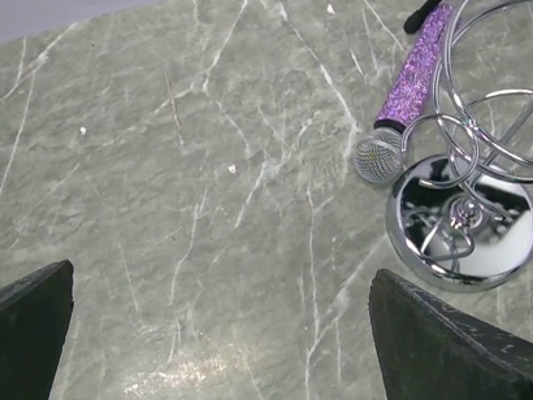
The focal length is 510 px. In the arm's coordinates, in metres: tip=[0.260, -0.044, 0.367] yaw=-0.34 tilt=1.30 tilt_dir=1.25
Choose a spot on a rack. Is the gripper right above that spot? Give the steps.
Rack: pixel (463, 218)
Spot straight below the gripper: (259, 388)
Offset right in the picture ≈ 0.203 m
Offset up in the picture ≈ 0.159 m
Picture right, in the arm's axes = (cos(yaw), sin(yaw)) = (cos(-0.34), sin(-0.34)) = (0.943, -0.333)
Picture up, in the arm's axes = (-sin(yaw), cos(yaw)) = (0.333, 0.943)
Move = offset right × picture right + offset up × picture up = 0.203 × (0.943, -0.333) + 0.159 × (0.333, 0.943) = (0.244, 0.082) m
New position = tip + move = (0.260, -0.044) + (0.244, 0.082) = (0.504, 0.038) m
Distance to move = √(0.244² + 0.082²) = 0.257 m
Lined up (within 0.02 m)? 0.257 ≥ 0.02, so no
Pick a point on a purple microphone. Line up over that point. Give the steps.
Purple microphone: pixel (378, 162)
Spot straight below the gripper: (259, 388)
Offset right in the picture ≈ 0.123 m
Offset up in the picture ≈ 0.213 m
Picture right, in the arm's axes = (cos(yaw), sin(yaw)) = (cos(-0.34), sin(-0.34)) = (0.943, -0.333)
Picture up, in the arm's axes = (-sin(yaw), cos(yaw)) = (0.333, 0.943)
Move = offset right × picture right + offset up × picture up = 0.123 × (0.943, -0.333) + 0.213 × (0.333, 0.943) = (0.187, 0.160) m
New position = tip + move = (0.260, -0.044) + (0.187, 0.160) = (0.447, 0.116) m
Distance to move = √(0.187² + 0.160²) = 0.246 m
Lined up already (within 0.02 m)? 0.246 ≥ 0.02, so no
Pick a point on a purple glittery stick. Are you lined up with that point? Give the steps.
Purple glittery stick: pixel (404, 101)
Spot straight below the gripper: (259, 388)
Offset right in the picture ≈ 0.156 m
Offset up in the picture ≈ 0.283 m
Picture right, in the arm's axes = (cos(yaw), sin(yaw)) = (cos(-0.34), sin(-0.34)) = (0.943, -0.333)
Picture up, in the arm's axes = (-sin(yaw), cos(yaw)) = (0.333, 0.943)
Move = offset right × picture right + offset up × picture up = 0.156 × (0.943, -0.333) + 0.283 × (0.333, 0.943) = (0.241, 0.215) m
New position = tip + move = (0.260, -0.044) + (0.241, 0.215) = (0.501, 0.171) m
Distance to move = √(0.241² + 0.215²) = 0.323 m
Lined up (within 0.02 m)? 0.323 ≥ 0.02, so no
